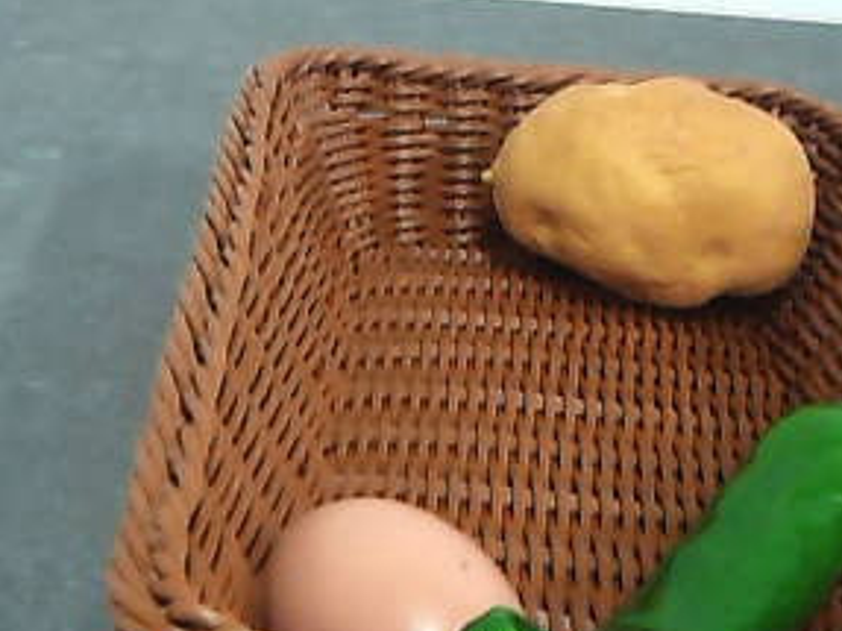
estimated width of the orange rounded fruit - 9.1 cm.
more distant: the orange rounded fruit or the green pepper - The orange rounded fruit.
